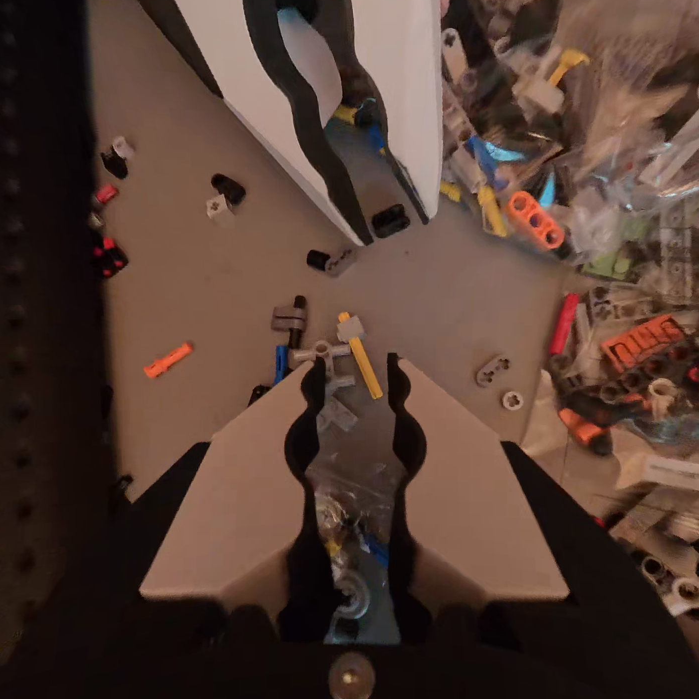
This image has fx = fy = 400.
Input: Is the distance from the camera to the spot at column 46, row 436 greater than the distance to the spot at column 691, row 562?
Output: yes
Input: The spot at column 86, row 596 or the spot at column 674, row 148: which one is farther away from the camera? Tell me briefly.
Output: It would be the spot at column 674, row 148.
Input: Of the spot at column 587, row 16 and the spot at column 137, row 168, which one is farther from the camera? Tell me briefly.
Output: the spot at column 137, row 168
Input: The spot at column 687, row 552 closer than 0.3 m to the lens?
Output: yes
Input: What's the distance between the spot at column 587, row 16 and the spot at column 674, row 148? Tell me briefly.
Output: Around 0.075 m.
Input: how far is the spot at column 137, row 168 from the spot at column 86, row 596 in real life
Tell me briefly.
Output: Somewhere around 0.230 m.
